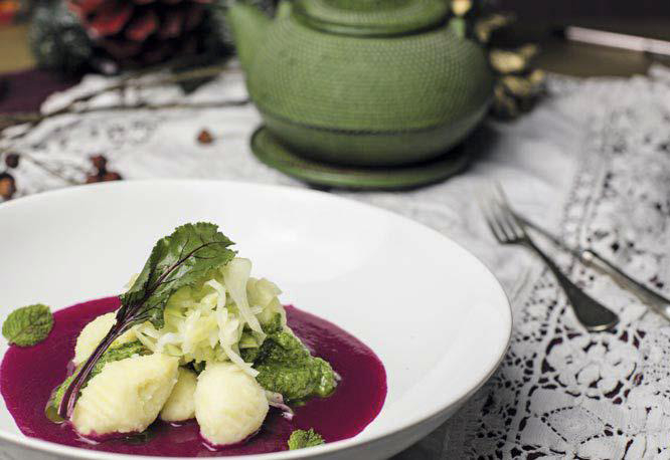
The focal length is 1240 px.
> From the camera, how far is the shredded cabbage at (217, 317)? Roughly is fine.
53 cm
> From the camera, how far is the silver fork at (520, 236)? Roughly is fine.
78 cm
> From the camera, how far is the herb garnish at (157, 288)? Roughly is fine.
54 cm
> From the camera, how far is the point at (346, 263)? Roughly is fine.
67 cm
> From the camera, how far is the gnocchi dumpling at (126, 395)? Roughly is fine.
51 cm
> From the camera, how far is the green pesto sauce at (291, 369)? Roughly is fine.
56 cm
